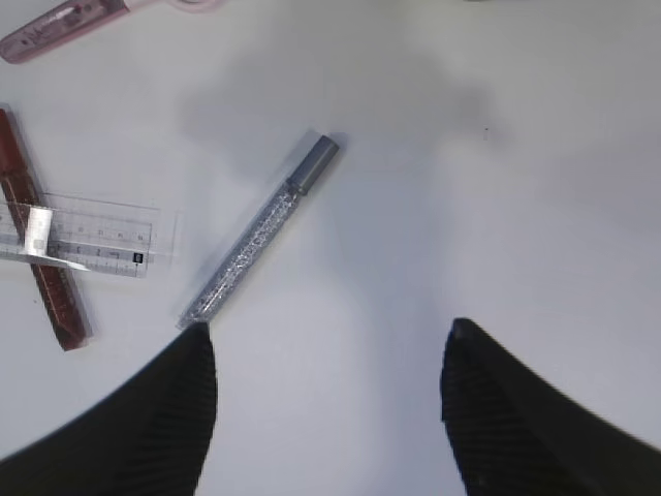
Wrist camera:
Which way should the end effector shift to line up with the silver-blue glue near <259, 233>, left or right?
That's left.
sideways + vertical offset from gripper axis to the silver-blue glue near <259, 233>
It's 3.3 cm left and 4.0 cm down in the gripper's frame.
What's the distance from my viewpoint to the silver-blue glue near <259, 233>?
26.9 cm, roughly.
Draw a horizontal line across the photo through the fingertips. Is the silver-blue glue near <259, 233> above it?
Yes.
